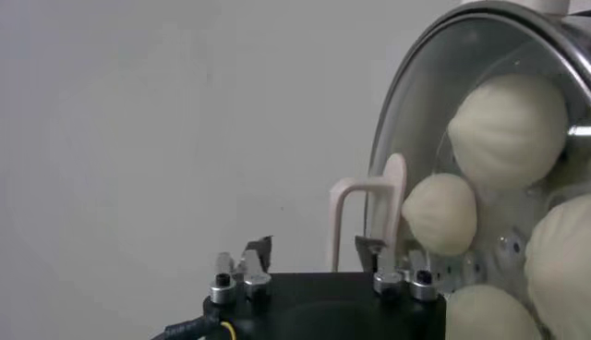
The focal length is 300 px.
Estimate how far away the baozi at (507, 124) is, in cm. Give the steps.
Physical span ≈ 7.3 cm
Endpoints: (492, 78), (528, 186)
Span in the image = √((528 - 492)² + (186 - 78)²) = 114 px
Distance from the camera = focal length · physical span / span in the image = 300 · 7.3 / 114 = 19.2 cm
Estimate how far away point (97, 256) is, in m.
0.563
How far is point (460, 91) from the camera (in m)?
0.259
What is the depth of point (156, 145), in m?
0.534
